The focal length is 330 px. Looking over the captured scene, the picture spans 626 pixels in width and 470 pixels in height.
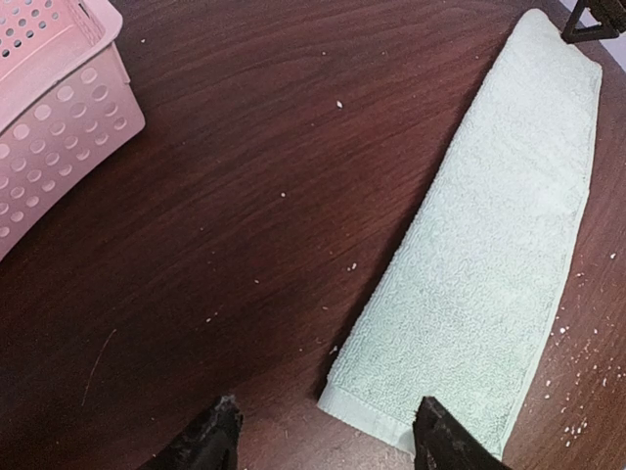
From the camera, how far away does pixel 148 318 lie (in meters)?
0.163

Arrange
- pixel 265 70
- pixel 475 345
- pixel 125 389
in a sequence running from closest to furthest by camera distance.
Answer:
1. pixel 125 389
2. pixel 475 345
3. pixel 265 70

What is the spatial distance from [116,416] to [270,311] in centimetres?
11.2

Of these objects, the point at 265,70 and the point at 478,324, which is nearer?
the point at 478,324

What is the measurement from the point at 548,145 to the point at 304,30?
228 millimetres

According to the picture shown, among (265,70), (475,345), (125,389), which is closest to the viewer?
(125,389)

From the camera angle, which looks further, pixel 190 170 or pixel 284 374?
pixel 190 170

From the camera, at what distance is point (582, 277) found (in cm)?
20.6

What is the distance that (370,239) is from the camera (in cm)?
19.1

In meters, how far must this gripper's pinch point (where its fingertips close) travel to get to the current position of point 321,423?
0.081

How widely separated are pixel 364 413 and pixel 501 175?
0.184 metres

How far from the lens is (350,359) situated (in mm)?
167

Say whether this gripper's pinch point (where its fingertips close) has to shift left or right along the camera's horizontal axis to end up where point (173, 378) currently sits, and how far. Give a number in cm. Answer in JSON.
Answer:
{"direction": "left", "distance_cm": 8.2}

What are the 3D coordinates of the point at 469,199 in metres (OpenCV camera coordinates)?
(0.098, -0.030, 0.201)

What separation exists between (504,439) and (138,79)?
0.359 meters

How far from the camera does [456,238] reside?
0.192 metres

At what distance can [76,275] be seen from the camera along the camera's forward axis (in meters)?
0.163

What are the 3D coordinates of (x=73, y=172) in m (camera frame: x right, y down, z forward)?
(-0.154, -0.045, 0.162)

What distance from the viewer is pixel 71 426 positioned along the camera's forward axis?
5.44 inches

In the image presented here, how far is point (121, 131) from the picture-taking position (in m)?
0.172

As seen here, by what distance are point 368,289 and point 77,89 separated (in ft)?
0.627

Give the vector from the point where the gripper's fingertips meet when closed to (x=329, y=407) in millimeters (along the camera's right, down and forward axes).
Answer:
(3, 33, 67)

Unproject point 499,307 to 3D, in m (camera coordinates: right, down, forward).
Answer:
(0.112, 0.040, 0.184)

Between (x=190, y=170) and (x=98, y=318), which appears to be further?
(x=190, y=170)

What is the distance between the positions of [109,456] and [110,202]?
0.512 ft

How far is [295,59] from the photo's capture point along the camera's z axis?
0.222 metres

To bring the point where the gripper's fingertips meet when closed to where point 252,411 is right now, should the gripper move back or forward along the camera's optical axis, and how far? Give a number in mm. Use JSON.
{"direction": "forward", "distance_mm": 65}
